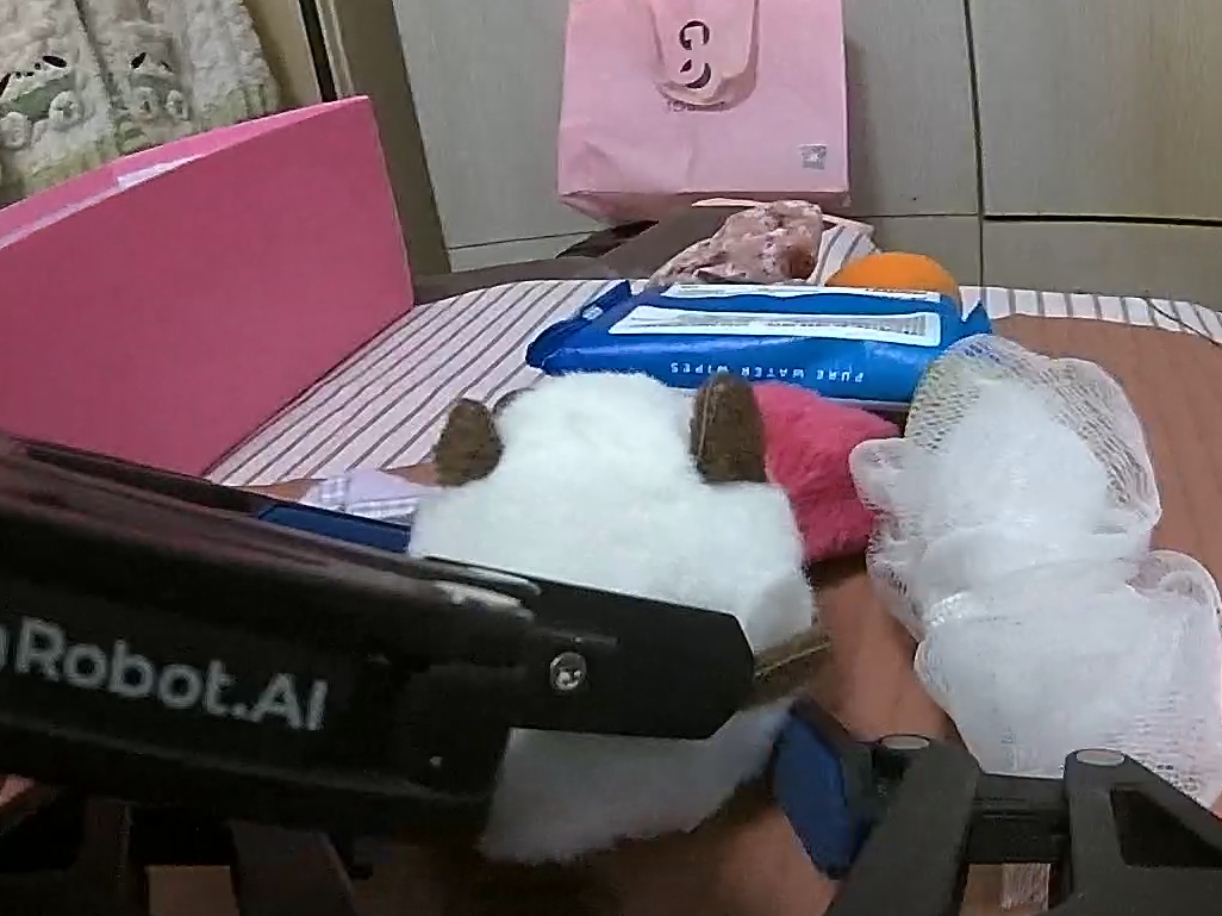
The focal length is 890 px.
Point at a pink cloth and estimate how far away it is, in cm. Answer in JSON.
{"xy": [810, 434], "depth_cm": 19.2}
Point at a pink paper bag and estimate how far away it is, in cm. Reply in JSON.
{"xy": [711, 85], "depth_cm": 86.1}
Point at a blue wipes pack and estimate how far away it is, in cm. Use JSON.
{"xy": [843, 343], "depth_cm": 22.6}
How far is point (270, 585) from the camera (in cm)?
6.0
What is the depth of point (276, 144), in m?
0.33
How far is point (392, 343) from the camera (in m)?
0.40
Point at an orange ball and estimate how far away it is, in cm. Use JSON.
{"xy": [883, 267], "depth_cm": 29.4}
